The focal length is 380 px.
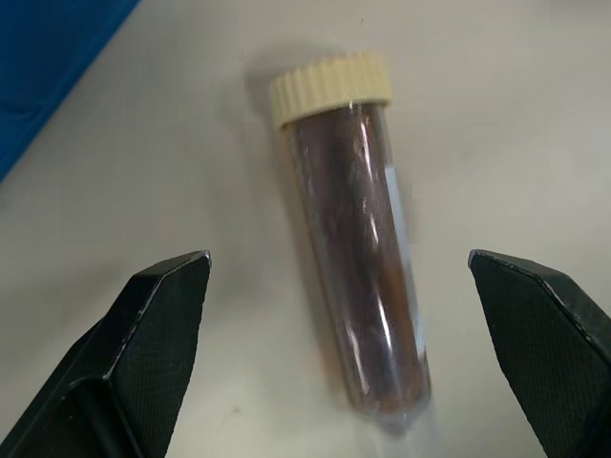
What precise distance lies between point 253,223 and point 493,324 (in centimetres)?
8.0

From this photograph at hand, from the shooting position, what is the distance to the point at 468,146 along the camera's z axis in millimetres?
129

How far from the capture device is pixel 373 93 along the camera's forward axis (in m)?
0.11

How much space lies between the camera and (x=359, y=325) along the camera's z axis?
0.385 ft

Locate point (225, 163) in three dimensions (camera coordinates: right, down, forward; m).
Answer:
(-0.027, -0.023, 0.131)

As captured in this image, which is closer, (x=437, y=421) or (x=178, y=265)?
(x=178, y=265)

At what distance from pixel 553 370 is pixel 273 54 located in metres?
0.12

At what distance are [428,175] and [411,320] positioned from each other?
49mm

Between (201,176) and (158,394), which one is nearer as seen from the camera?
(158,394)

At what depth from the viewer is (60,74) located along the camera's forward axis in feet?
0.41

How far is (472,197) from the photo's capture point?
0.428 feet

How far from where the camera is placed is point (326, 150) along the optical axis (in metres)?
0.11

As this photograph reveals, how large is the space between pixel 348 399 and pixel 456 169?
0.09m

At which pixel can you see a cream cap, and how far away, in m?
(332,88), 0.105 m

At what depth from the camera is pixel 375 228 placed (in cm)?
11.2

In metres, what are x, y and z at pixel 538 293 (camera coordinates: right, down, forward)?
(0.045, 0.012, 0.072)

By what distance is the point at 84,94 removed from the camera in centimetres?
13.0

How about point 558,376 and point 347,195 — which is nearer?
point 558,376
